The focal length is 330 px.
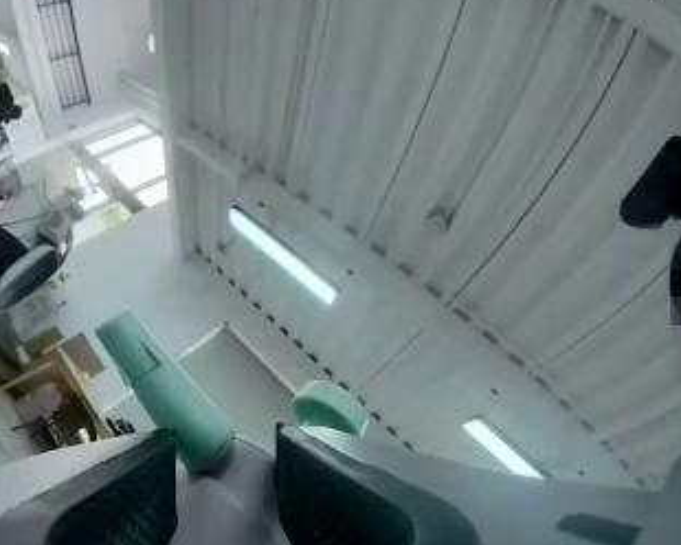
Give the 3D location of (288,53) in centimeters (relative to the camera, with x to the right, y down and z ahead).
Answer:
(-26.1, -147.7, 201.5)

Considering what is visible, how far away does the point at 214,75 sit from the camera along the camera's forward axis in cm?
247.2

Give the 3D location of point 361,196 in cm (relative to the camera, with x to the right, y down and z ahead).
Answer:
(15.7, -53.1, 240.1)

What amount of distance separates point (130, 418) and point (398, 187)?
360.7 cm

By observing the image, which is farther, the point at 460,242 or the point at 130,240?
the point at 130,240

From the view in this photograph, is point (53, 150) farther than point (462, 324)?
Yes

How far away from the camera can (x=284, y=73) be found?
2.133m

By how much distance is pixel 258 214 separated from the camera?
3.204m

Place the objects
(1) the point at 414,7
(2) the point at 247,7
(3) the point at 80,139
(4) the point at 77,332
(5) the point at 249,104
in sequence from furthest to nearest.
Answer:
1. (3) the point at 80,139
2. (4) the point at 77,332
3. (5) the point at 249,104
4. (2) the point at 247,7
5. (1) the point at 414,7

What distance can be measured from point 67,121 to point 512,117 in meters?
7.981

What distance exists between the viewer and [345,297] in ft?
10.208

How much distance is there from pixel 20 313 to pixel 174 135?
9.083 ft

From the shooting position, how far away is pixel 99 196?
4.313 meters

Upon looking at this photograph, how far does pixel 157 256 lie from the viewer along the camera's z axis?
422.2 centimetres

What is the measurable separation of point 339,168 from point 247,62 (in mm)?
1090

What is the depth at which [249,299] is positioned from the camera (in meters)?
4.385

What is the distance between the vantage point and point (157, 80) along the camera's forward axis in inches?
97.10
